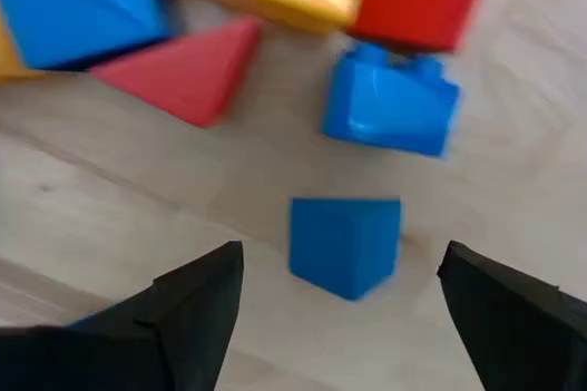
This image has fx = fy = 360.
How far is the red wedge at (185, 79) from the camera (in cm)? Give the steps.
Real size ≈ 2.3 cm
Opposite edges: (172, 39), (201, 126)
Size in the image = sqrt((201 - 172)^2 + (126 - 39)^2) = 92 px
Depth = focal length * real size / size in the image = 360 * 2.3 / 92 = 9.0 cm
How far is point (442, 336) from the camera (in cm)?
16.4
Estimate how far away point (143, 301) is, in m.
0.07
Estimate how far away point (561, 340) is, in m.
0.06
